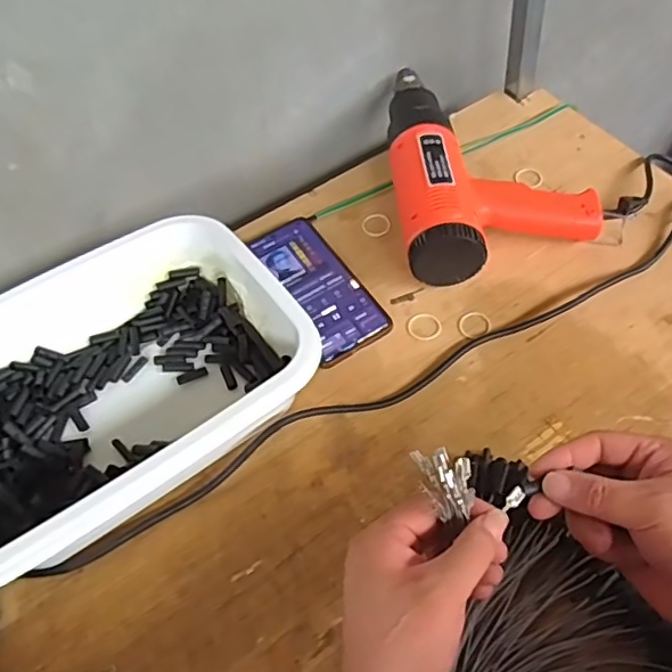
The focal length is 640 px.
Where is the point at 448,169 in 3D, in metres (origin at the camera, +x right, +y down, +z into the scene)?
(0.105, -0.153, 0.581)

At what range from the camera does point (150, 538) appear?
1.641 feet

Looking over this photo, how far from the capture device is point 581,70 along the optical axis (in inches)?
37.36

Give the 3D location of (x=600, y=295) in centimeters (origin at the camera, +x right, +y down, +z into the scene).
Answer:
(24.4, -3.7, 56.1)

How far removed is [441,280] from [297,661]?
1.073 ft

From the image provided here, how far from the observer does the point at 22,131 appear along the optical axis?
571mm

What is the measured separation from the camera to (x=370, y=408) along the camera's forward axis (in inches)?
21.06

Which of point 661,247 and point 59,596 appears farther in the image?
point 661,247

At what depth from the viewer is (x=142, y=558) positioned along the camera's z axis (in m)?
0.493

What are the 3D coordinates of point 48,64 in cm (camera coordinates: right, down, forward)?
(-22.3, -21.4, 55.0)

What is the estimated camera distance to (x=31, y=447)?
52.6cm

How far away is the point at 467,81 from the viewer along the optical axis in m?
0.802

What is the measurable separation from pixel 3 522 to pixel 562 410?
1.378 feet

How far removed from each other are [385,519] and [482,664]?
0.418 feet

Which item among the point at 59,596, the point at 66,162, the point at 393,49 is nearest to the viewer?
the point at 59,596

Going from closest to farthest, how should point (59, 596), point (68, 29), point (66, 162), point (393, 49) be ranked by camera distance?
point (59, 596)
point (68, 29)
point (66, 162)
point (393, 49)

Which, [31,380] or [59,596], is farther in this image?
[31,380]

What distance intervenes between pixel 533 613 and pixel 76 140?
1.760 feet

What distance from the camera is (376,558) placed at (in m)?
0.355

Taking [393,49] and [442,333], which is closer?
[442,333]

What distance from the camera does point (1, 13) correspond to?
1.685 ft

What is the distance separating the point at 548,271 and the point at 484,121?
0.793ft

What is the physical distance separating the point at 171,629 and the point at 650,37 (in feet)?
3.476
